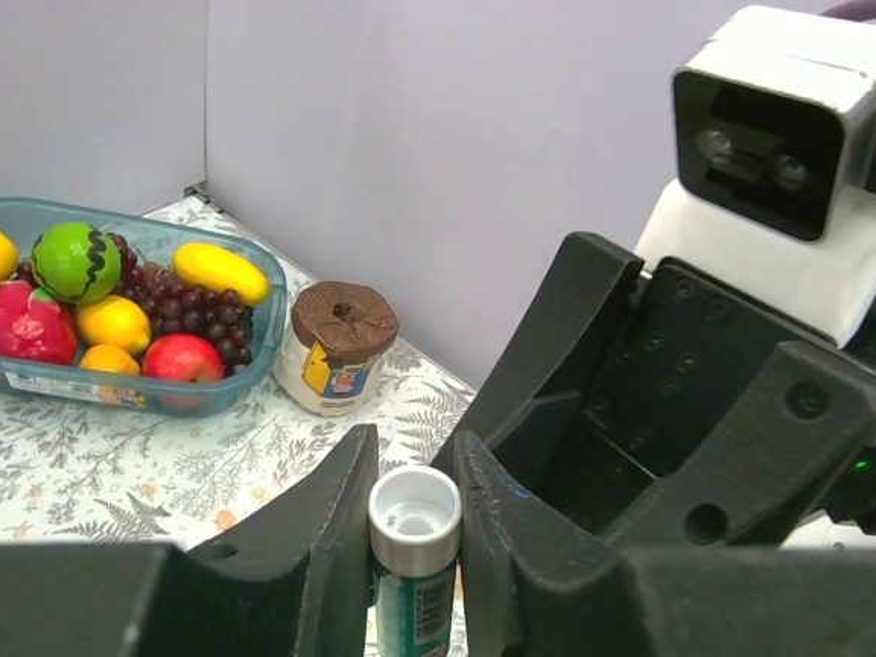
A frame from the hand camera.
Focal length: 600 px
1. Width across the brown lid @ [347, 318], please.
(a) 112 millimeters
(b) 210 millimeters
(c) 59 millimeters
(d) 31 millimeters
a
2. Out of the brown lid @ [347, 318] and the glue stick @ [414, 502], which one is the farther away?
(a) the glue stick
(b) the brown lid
b
